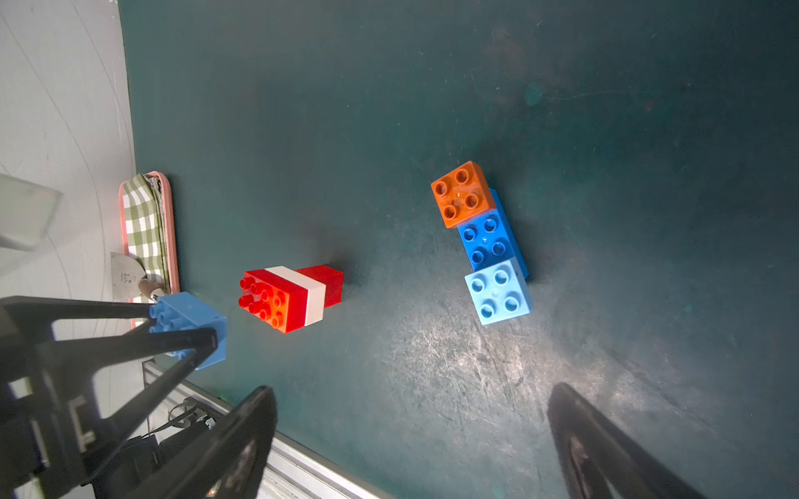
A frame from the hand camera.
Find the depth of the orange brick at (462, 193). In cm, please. 18.6 cm
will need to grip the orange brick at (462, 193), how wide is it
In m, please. 0.034 m
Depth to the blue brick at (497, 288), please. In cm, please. 17.7 cm
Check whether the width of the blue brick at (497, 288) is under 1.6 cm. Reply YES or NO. NO
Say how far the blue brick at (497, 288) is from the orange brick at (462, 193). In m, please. 0.062 m
